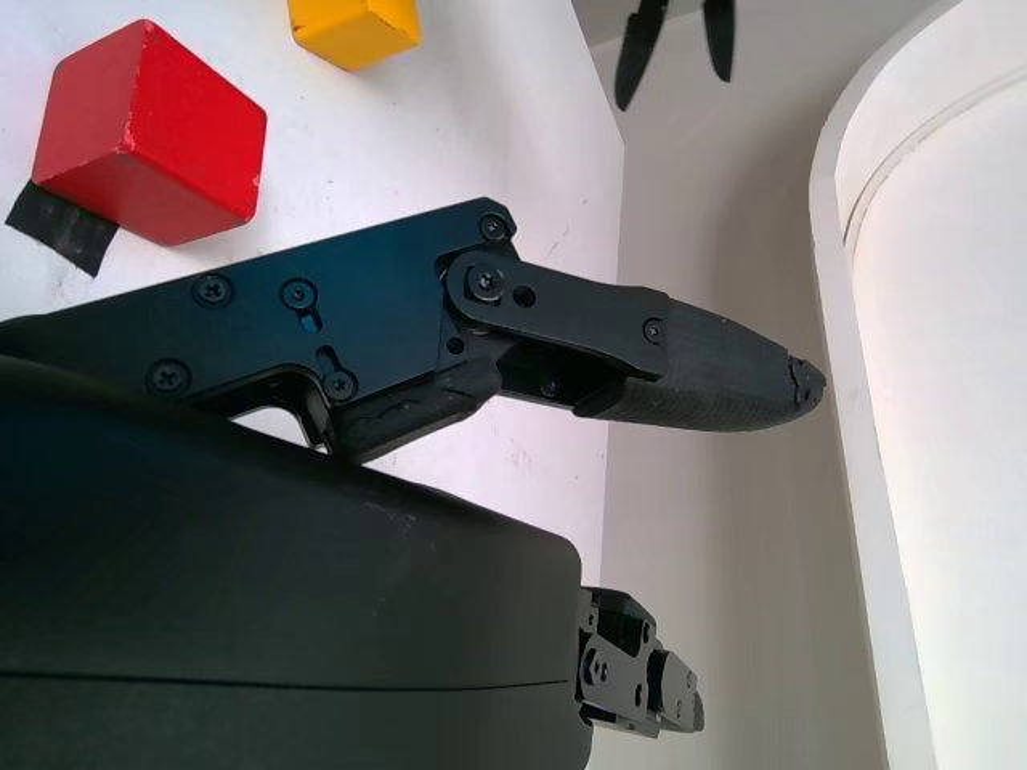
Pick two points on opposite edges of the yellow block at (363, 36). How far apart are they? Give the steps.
Real span ≈ 6.4 cm
Edge pixels: (294, 36), (419, 36)
Span in pixels = 419 − 294 = 125 px
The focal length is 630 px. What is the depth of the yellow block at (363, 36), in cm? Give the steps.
Distance from the camera = focal length × real span ÷ span in pixels = 630 × 6.4 ÷ 125 = 32.3 cm
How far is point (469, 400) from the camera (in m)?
0.086
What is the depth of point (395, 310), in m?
0.083
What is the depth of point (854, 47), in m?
1.017
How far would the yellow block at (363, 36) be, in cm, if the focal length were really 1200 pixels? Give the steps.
Distance from the camera = focal length × real span ÷ span in pixels = 1200 × 6.4 ÷ 125 = 61.4 cm
